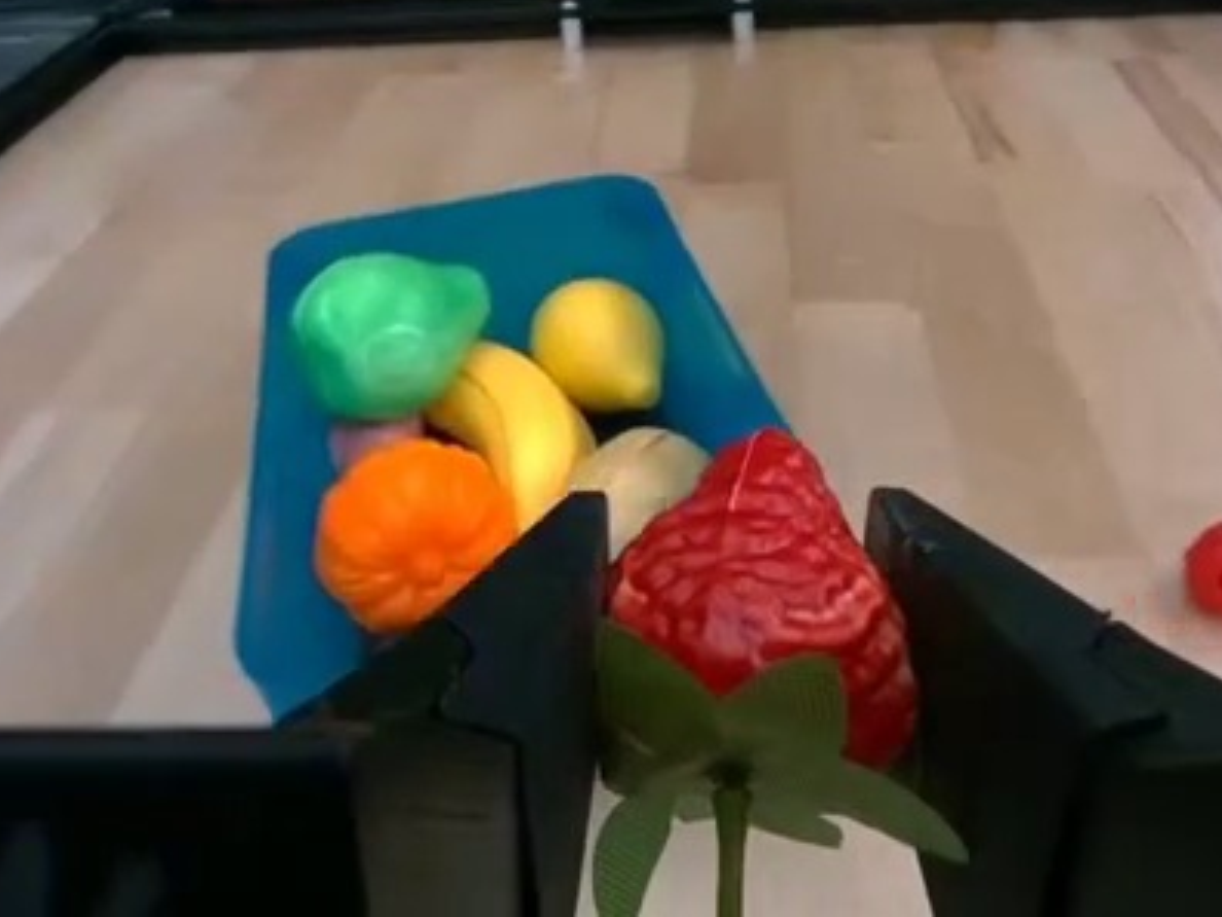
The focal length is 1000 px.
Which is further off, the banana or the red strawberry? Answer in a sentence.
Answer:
Of the banana and the red strawberry, the more remote from the camera is the banana.
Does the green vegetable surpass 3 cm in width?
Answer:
Yes.
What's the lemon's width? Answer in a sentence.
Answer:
The lemon has a width of 4.1 cm.
